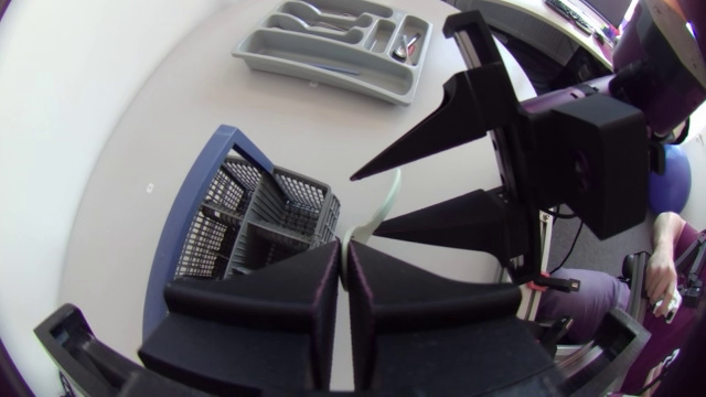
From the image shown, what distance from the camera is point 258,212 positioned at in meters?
0.256

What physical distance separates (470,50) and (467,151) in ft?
1.040

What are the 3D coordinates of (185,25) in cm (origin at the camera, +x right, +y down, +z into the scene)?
(-47.8, -47.0, 54.4)

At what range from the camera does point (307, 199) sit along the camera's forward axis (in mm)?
302

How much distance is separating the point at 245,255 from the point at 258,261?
4.1 cm

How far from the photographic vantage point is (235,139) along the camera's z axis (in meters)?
0.172

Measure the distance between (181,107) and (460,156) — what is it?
22.00 inches

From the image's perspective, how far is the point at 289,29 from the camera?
0.488 metres

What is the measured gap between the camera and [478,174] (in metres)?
0.371

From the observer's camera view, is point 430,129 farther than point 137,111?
No

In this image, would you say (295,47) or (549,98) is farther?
(295,47)

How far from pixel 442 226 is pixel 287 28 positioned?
0.550 metres

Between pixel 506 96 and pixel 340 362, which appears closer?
pixel 506 96

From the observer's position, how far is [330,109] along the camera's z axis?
16.53 inches

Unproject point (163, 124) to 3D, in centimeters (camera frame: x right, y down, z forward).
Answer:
(-38.5, -12.0, 43.0)

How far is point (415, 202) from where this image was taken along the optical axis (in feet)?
1.173

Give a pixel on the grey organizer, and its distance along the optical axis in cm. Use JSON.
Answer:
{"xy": [320, 75], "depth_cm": 40.1}

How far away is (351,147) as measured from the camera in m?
0.392
